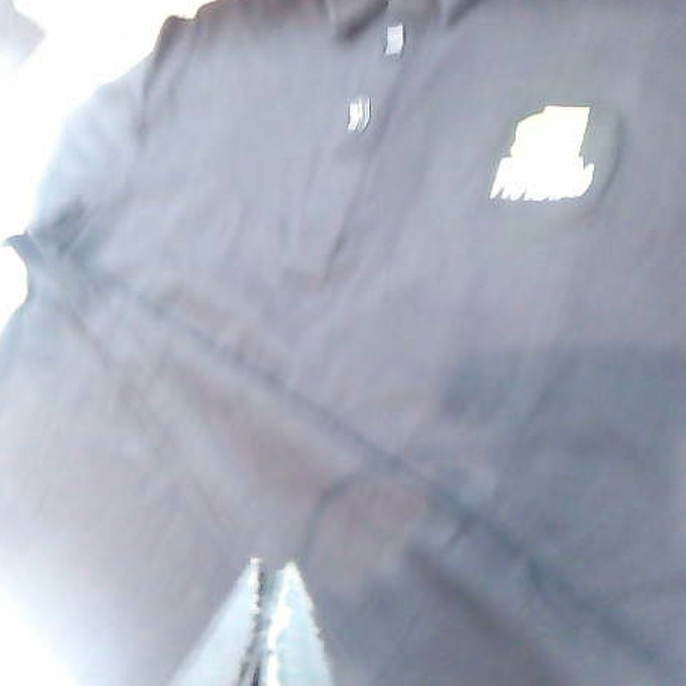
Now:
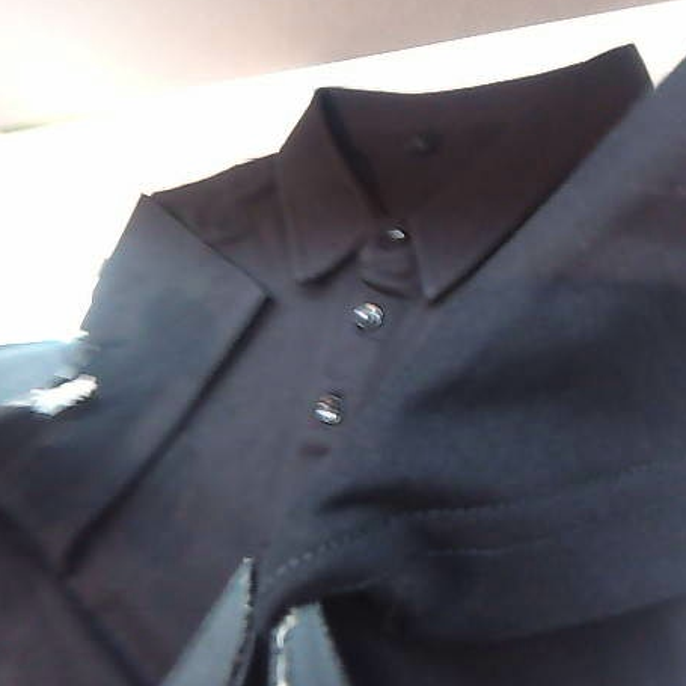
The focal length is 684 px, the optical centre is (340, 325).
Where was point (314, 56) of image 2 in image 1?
out of view
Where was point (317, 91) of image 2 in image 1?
out of view
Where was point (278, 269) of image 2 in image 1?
[316, 34]
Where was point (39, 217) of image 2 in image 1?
[100, 50]
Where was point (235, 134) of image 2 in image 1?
out of view
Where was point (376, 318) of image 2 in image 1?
[399, 48]
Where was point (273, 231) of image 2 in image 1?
[313, 6]
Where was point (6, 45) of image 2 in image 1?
out of view
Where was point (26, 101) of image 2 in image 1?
out of view
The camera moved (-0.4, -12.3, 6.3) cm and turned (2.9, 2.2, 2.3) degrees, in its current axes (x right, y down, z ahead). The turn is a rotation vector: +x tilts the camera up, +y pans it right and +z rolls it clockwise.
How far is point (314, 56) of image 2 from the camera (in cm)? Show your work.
Same point in image 1: out of view, so can't triangulate
Estimated depth ≈ 39.2 cm
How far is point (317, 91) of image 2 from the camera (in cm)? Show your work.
Same point in image 1: out of view, so can't triangulate
Estimated depth ≈ 38.5 cm
